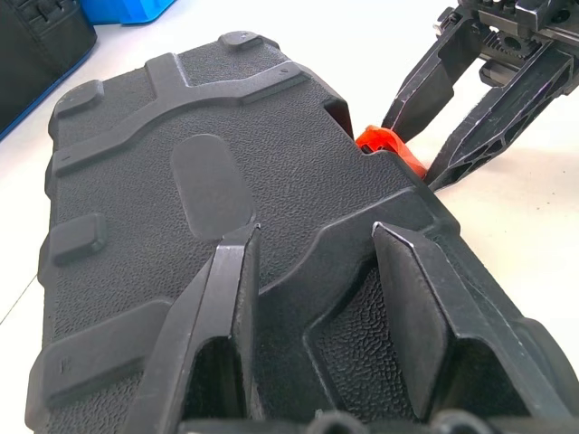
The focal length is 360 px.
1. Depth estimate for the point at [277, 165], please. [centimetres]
Roughly 14.1 cm from the viewpoint.
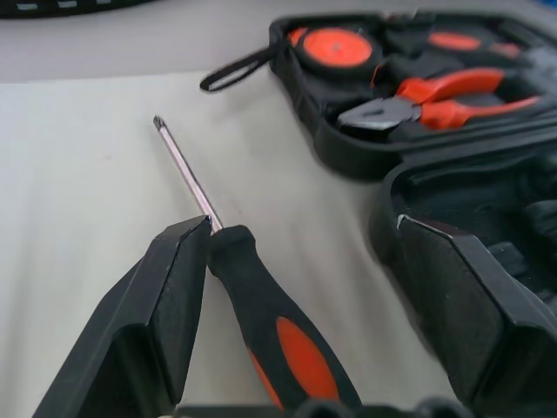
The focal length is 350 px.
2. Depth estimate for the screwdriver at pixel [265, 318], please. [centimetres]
Roughly 11.7 cm from the viewpoint.
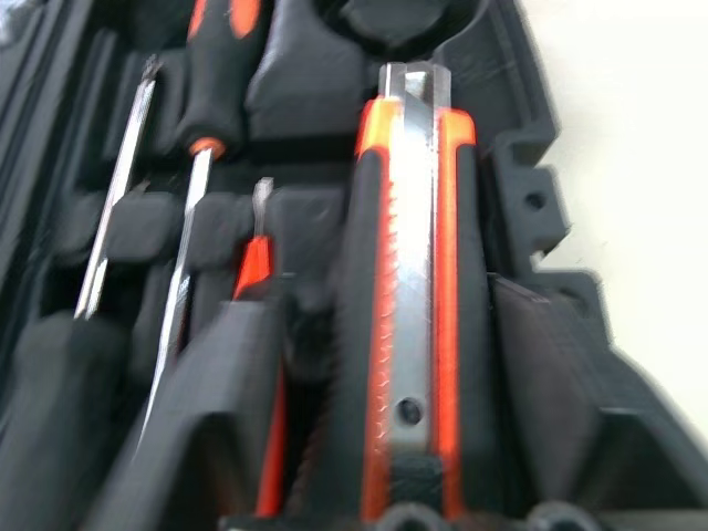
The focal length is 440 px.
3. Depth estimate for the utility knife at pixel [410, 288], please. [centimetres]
Roughly 9.7 cm from the viewpoint.
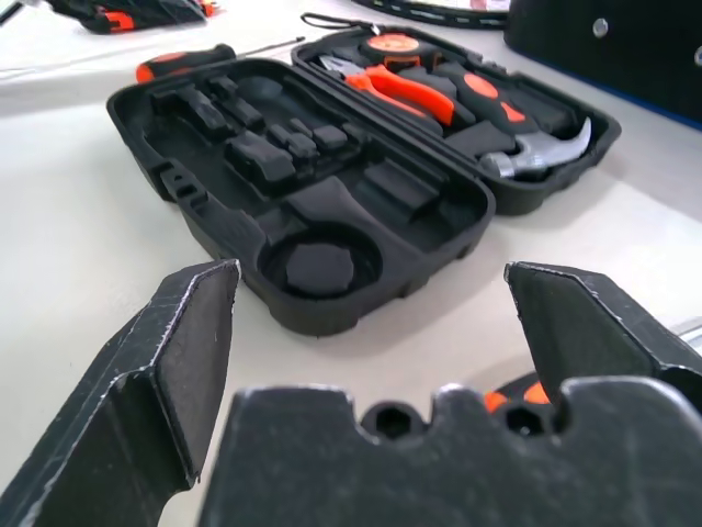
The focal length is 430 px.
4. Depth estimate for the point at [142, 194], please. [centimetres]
Roughly 26.5 cm from the viewpoint.
